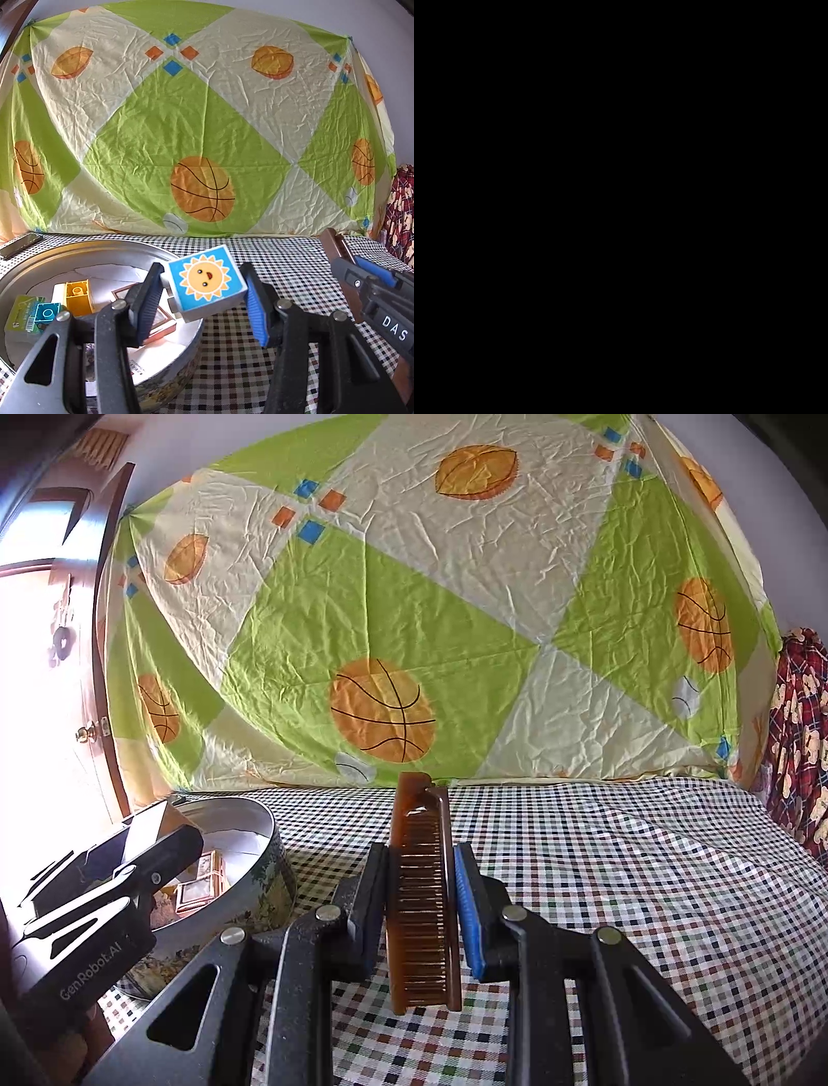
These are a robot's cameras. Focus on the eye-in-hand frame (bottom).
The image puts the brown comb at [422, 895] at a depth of 10.6 cm.
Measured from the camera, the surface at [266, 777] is 55.0 cm away.
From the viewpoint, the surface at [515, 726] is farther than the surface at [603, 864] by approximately 17.1 cm.
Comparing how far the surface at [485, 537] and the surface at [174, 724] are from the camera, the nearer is the surface at [485, 537].
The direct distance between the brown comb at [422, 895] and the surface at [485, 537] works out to 45.3 cm.
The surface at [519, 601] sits 37.5 cm from the camera.
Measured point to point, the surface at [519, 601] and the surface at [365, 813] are 36.6 cm apart.
